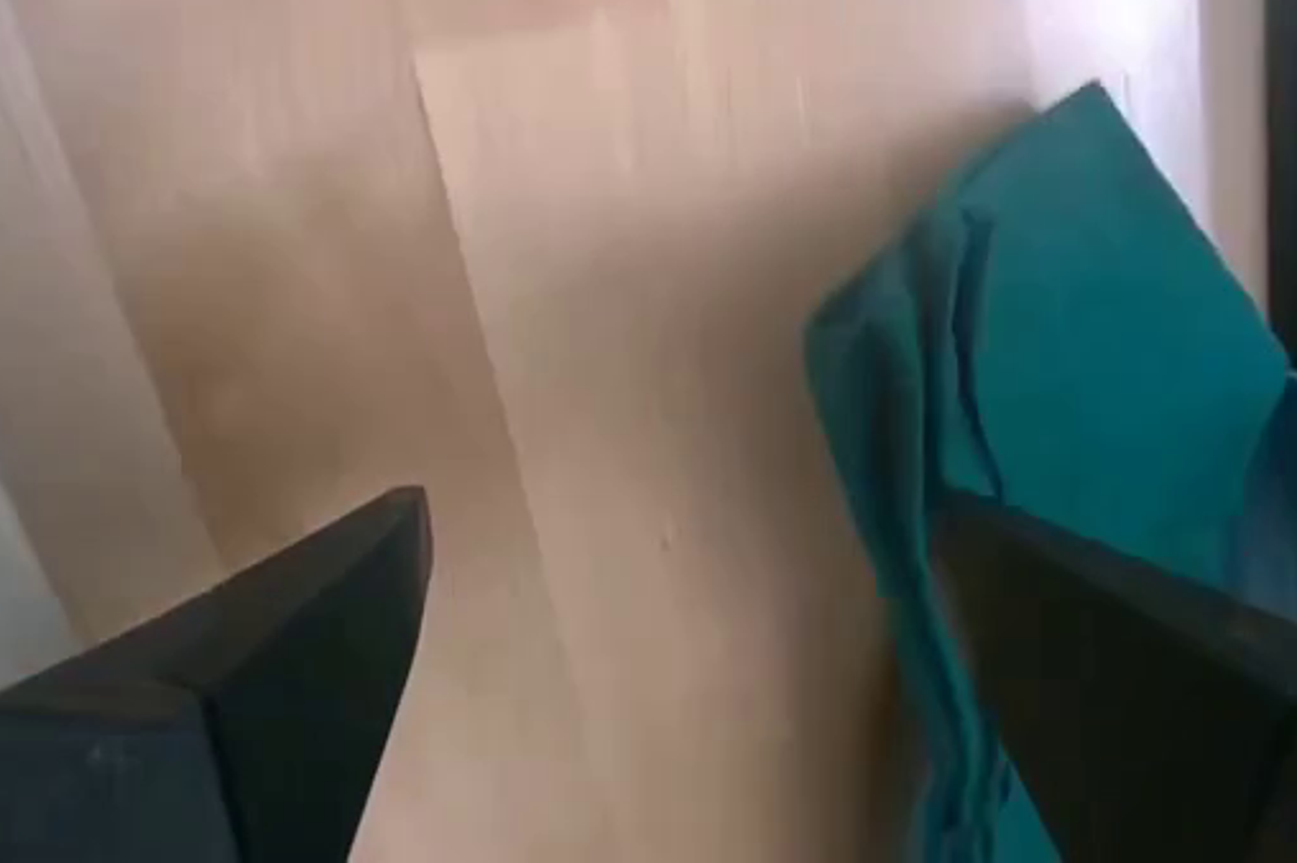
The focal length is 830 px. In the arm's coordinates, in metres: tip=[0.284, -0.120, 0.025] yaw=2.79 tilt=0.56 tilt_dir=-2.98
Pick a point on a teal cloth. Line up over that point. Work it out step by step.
Teal cloth: pixel (1053, 455)
Where the gripper would land: (539, 488)
Offset right in the image ≈ 0.101 m
Offset up in the image ≈ 0.002 m
Image right, in the arm's axes = (cos(yaw), sin(yaw)) = (cos(2.79), sin(2.79)) = (-0.939, 0.344)
Image up, in the arm's axes = (-sin(yaw), cos(yaw)) = (-0.344, -0.939)
Move = offset right × image right + offset up × image up = 0.101 × (-0.939, 0.344) + 0.002 × (-0.344, -0.939) = (-0.096, 0.033) m
New position = tip + move = (0.284, -0.120) + (-0.096, 0.033) = (0.188, -0.087) m
Length of the move = √((-0.096)² + 0.033²) = 0.102 m
Lined up before the move (within 0.02 m)? 0.102 ≥ 0.02, so no
